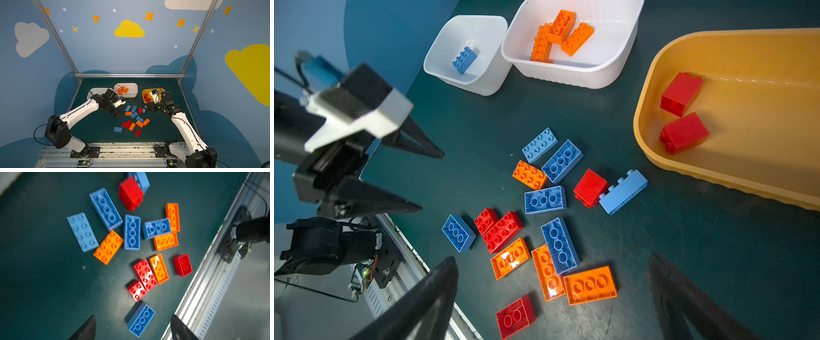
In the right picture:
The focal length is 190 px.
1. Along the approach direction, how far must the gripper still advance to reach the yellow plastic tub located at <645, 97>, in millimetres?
About 195 mm.
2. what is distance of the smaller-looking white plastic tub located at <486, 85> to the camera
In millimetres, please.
About 412 mm.
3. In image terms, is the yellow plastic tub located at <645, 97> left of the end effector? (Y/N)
N.
